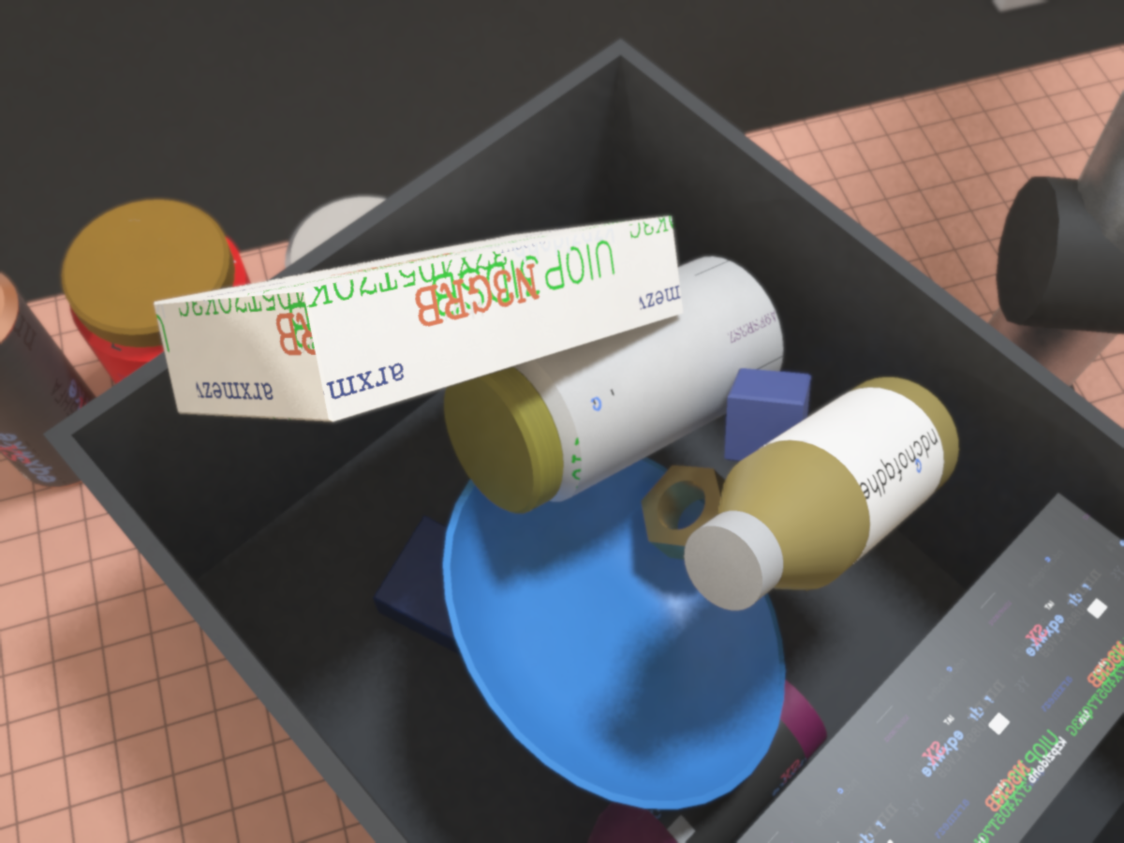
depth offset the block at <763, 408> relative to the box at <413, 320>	94 mm
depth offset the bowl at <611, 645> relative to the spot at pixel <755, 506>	125 mm
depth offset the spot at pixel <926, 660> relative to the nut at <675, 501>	-129 mm
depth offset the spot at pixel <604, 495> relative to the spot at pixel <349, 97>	-1023 mm
